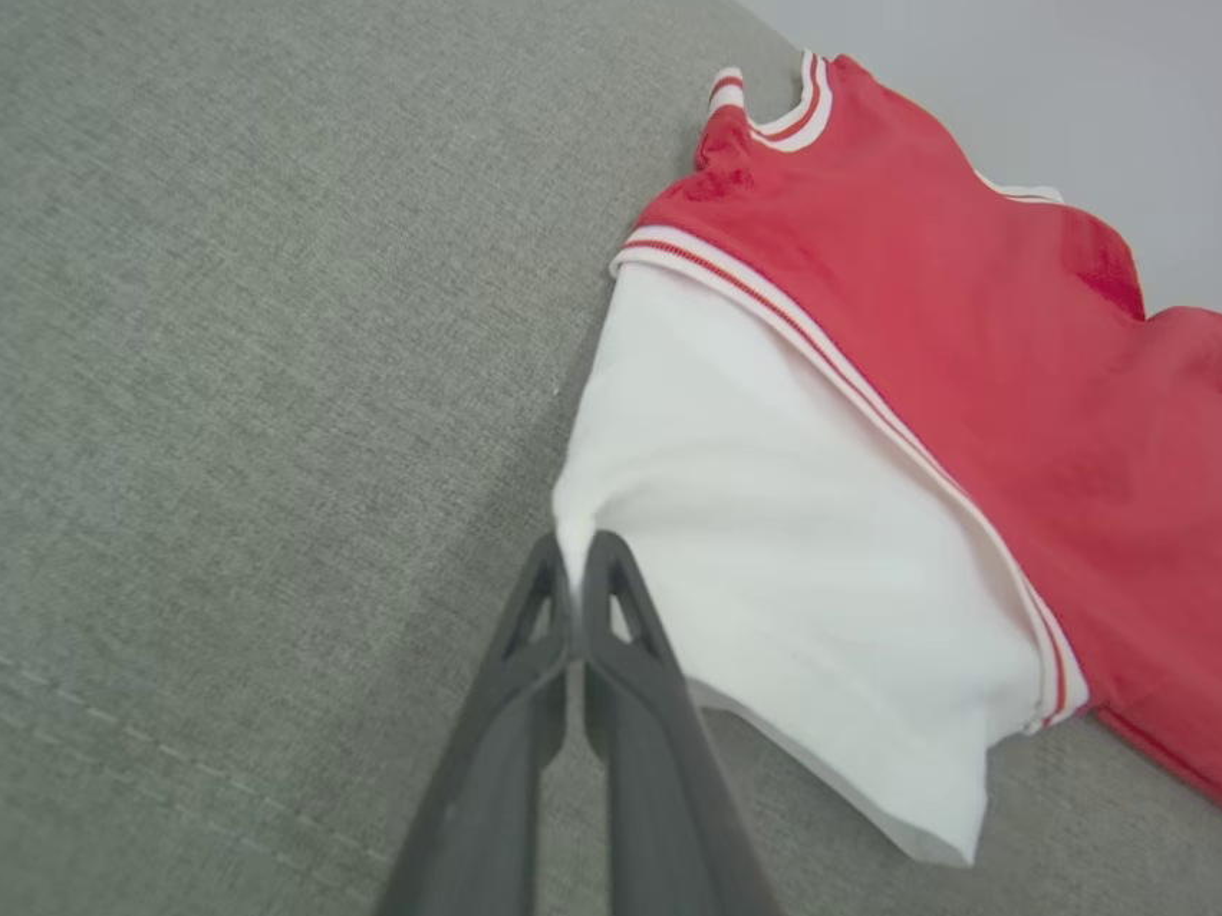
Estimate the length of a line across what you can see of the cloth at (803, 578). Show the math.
Real span ≈ 11.5 cm
Edge pixels: (589, 378), (986, 749)
Span in pixels = √((986 - 589)² + (749 - 378)²) = 543 px
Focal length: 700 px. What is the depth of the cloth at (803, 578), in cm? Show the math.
Depth = focal length × real span / span in pixels = 700 × 11.5 / 543 = 14.8 cm
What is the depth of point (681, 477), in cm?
14.1
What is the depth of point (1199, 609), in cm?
20.6
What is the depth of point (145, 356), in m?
0.126
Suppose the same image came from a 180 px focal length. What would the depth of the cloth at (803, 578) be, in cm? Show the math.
Depth = focal length × real span / span in pixels = 180 × 11.5 / 543 = 3.8 cm
